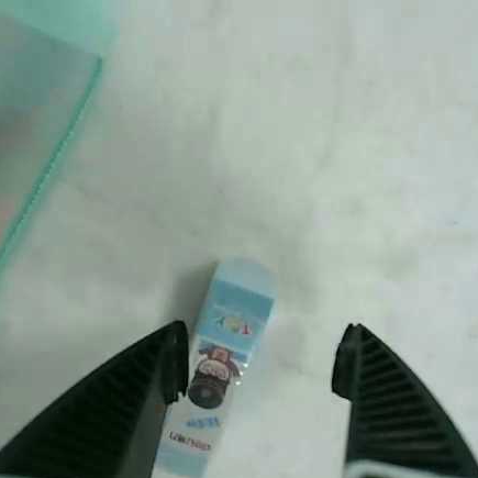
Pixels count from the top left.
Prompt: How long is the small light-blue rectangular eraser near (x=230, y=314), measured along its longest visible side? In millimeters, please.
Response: 66 mm

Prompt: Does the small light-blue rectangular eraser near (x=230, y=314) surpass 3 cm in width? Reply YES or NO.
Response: NO

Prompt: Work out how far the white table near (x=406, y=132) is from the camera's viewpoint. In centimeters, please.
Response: 13.5 cm

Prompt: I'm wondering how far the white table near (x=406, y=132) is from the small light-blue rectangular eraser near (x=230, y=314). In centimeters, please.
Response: 6.9 cm

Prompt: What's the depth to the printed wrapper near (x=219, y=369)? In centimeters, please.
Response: 13.2 cm

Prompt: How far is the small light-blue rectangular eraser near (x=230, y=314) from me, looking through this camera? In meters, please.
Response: 0.134 m

